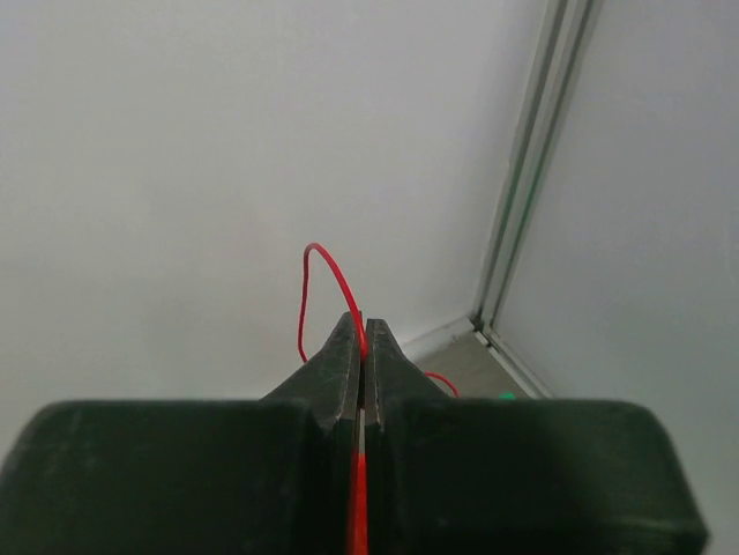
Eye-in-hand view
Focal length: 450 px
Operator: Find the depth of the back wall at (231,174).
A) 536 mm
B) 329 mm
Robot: B
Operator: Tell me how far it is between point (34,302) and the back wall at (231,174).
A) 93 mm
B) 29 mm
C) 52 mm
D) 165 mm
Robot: D
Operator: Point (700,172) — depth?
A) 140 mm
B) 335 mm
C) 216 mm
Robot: B
